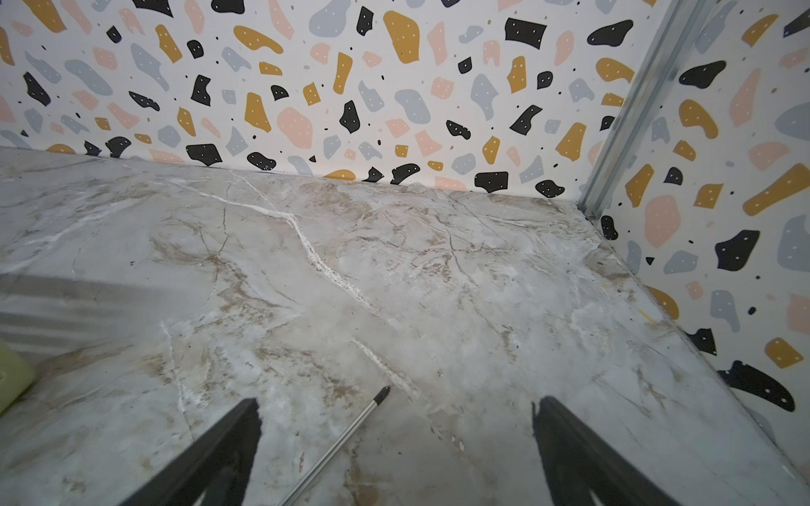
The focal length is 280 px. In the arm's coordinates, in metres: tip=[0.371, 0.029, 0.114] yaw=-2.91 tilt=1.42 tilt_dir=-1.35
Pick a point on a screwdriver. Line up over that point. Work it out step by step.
Screwdriver: pixel (345, 437)
Where the gripper would land: below the image
Error right in the image ≈ -0.025 m
Error up in the image ≈ 0.034 m
Image right, in the arm's axes = (cos(yaw), sin(yaw)) = (cos(-2.91), sin(-2.91)) = (-0.973, -0.230)
Image up, in the arm's axes = (-sin(yaw), cos(yaw)) = (0.230, -0.973)
Move = error right × image right + error up × image up = -0.025 × (-0.973, -0.230) + 0.034 × (0.230, -0.973) = (0.032, -0.027) m
Target = tip + move = (0.371, 0.029) + (0.032, -0.027) = (0.403, 0.002) m
Distance to move = √(0.032² + (-0.027)²) = 0.042 m
Lined up to begin with (within 0.02 m)? 0.042 ≥ 0.02, so no
